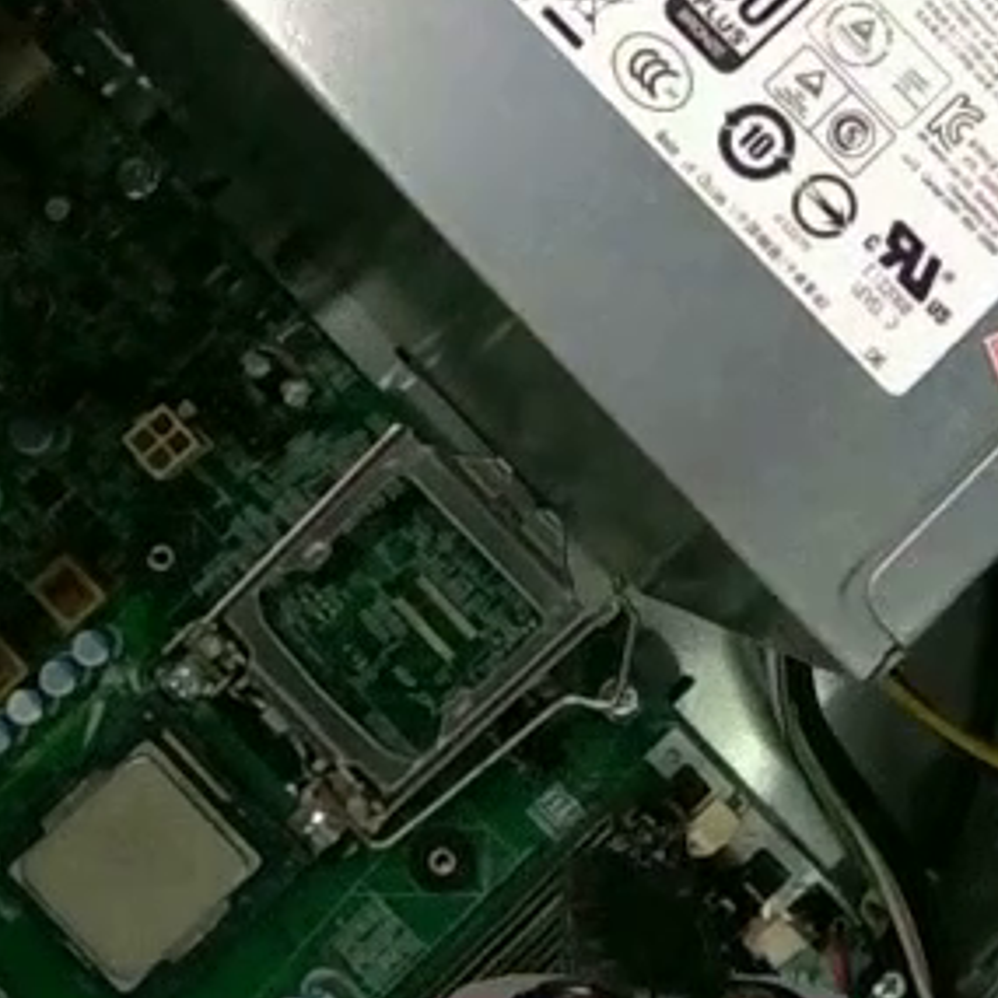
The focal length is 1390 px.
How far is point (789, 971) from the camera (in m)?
0.247
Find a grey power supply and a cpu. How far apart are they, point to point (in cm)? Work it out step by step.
Grey power supply: at (625, 29), depth: about 12.3 cm
Cpu: at (138, 863), depth: about 24.0 cm
Gap in the image plane: about 14.1 cm
Depth gap = 24.0 - 12.3 = 11.7 cm
Distance = sqrt(gap in the image plane^2 + depth gap^2) = sqrt(14.1^2 + 11.7^2) = 18.3 cm
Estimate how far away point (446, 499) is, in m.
0.256
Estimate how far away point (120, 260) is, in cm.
25.7
